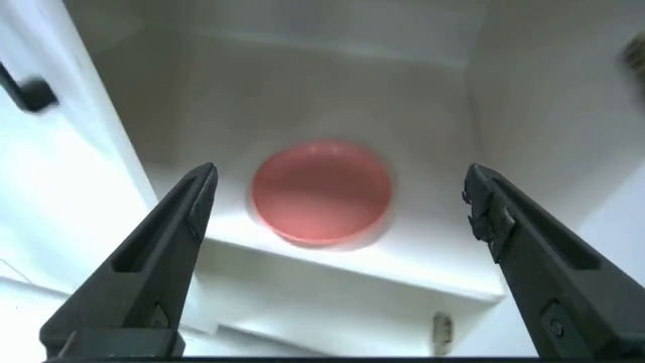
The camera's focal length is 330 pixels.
Input: What's the camera depth reading for the red plate, in meters? Answer in JSON.
Output: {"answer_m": 0.402}
Input: For my lab report, what is the width of the red plate, in meters? Answer in JSON.
Output: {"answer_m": 0.169}
